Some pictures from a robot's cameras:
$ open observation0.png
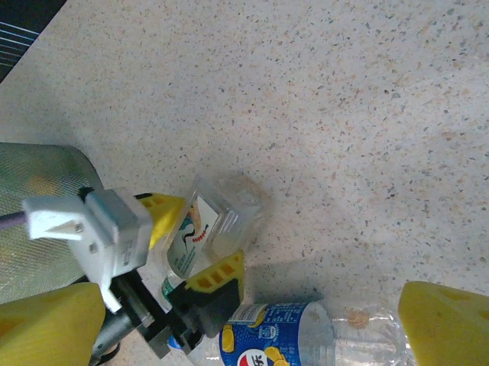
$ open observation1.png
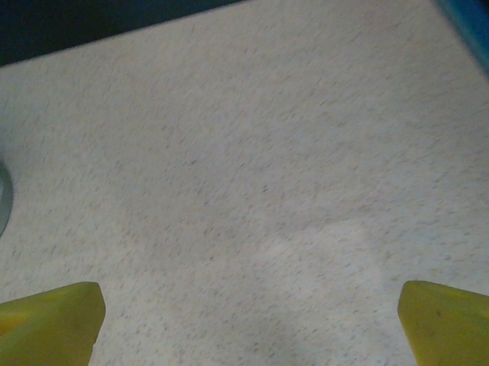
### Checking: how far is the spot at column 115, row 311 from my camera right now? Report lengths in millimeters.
332 millimeters

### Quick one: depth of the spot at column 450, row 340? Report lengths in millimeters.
72 millimeters

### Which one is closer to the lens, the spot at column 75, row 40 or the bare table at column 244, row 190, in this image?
the bare table at column 244, row 190

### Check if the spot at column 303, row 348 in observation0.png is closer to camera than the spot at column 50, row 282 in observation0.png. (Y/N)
Y

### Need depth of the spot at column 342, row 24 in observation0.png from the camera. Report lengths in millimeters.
216 millimeters

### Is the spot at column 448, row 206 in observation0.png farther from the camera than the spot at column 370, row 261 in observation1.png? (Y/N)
N

